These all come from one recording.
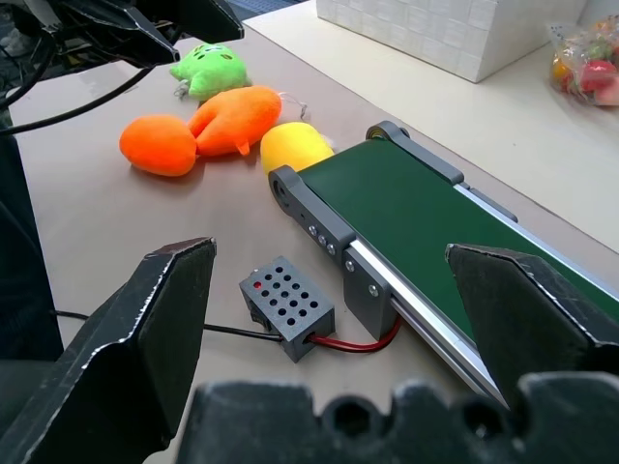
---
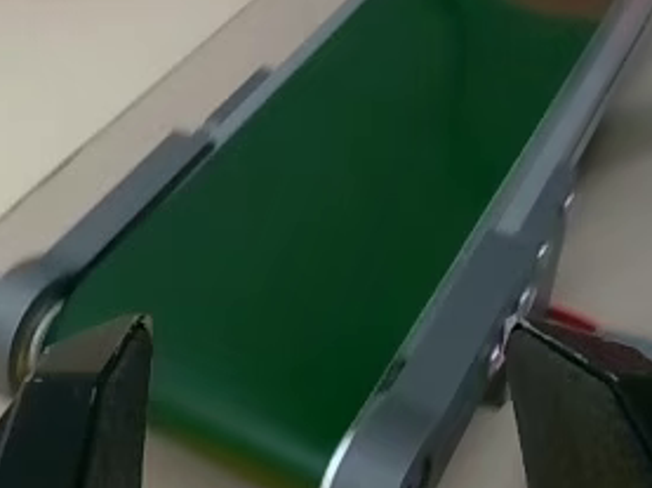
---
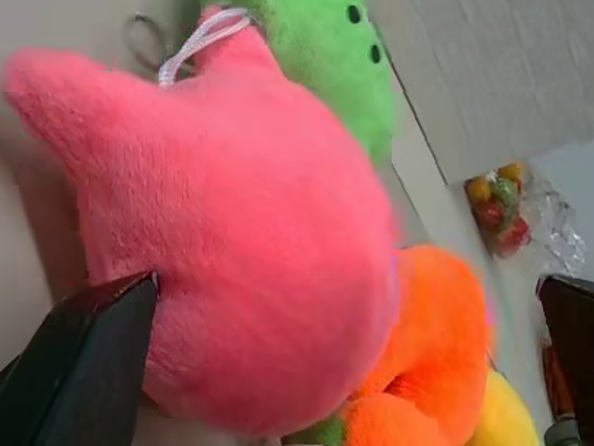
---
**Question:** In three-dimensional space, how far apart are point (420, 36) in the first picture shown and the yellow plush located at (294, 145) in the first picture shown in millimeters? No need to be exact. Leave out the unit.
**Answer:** 289

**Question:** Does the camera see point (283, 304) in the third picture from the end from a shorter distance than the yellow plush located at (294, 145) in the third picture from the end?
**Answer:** yes

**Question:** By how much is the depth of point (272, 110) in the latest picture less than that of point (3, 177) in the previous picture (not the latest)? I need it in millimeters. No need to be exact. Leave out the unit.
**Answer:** 233

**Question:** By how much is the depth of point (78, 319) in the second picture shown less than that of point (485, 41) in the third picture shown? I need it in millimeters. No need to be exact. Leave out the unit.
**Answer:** 220

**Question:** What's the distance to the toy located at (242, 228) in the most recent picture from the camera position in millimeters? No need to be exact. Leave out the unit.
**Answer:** 107

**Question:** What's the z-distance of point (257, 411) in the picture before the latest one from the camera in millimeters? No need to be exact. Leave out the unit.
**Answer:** 200

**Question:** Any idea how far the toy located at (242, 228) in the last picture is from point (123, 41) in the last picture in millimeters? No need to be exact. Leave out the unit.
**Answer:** 82

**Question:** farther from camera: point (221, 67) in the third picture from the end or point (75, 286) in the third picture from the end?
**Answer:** point (221, 67) in the third picture from the end

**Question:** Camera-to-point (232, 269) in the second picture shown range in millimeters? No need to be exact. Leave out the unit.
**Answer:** 234

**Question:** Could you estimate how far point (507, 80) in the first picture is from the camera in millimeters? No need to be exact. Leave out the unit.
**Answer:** 500

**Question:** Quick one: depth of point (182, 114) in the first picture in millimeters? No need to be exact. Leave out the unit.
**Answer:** 485

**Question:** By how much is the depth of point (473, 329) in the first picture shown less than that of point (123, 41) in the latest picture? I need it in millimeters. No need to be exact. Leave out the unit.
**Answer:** 68

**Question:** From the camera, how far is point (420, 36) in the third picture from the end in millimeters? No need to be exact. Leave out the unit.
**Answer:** 508

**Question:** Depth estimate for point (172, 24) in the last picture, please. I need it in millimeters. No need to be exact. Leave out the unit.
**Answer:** 188

